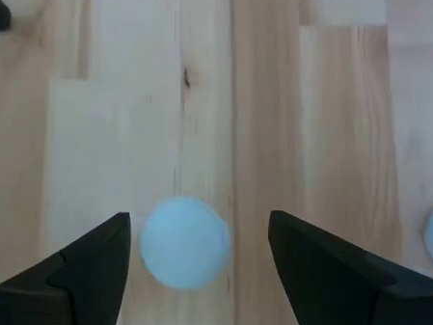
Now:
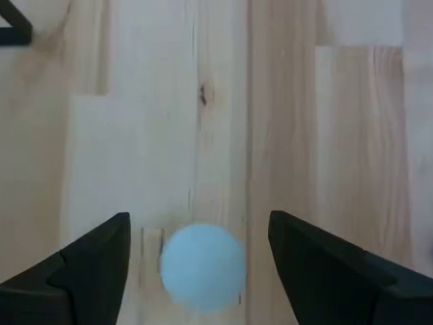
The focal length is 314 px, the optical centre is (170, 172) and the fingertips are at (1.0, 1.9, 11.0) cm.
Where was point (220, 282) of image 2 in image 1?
[204, 259]
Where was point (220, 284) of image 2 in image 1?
[204, 263]
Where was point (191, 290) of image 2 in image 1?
[175, 271]
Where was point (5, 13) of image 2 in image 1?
out of view
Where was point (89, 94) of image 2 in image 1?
[69, 79]
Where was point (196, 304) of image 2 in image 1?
[180, 284]
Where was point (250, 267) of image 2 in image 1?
[238, 254]
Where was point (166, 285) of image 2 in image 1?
[148, 268]
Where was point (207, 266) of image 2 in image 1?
[190, 244]
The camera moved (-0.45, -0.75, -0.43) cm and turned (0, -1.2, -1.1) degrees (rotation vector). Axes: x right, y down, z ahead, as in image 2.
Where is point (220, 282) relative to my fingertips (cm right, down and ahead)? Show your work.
Same point in image 1: (204, 259)
Lens distortion: small
Without the rotation = (204, 259) rotated by (0, 1.2, 1.1) degrees = (209, 260)
Disparity in y = 260 - 282 = -22 px
Pixels from centre = 260 - 172 = 88 px
Depth = (focal length * move down - pixels from centre * move ahead) / disparity = (314 * (-0.75) - 88 * (-0.43)) / (-22) = (-235.5 - (-37.84)) / (-22) = -197.66 / (-22) = 9.0 cm
Right of the camera = (x - centre x) * depth / focal length = (220 - 170) * 9.0 / 314 = 1.4 cm
Down from the camera = (y - centre y) * depth / focal length = (282 - 172) * 9.0 / 314 = 3.2 cm
Offset = (right, down, depth) - fingertips = (1.4, 3.2, 9.0) - (1.0, 1.9, 11.0) = (0.4, 1.3, -2.0) cm
Between the fingers? yes
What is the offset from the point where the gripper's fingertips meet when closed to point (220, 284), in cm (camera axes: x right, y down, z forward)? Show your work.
Same point in image 1: (204, 263)
Lens distortion: small, but there's too little parallax to triangulate reliably
Depth by eye ~ 9.5 cm
Right of the camera = (x - centre x) * depth / focal length = (220 - 170) * 9.5 / 314 = 1.5 cm
Down from the camera = (y - centre y) * depth / focal length = (284 - 172) * 9.5 / 314 = 3.4 cm
Offset = (right, down, depth) - fingertips = (1.5, 3.4, 9.5) - (1.0, 1.9, 11.0) = (0.5, 1.5, -1.5) cm
Between the fingers? yes
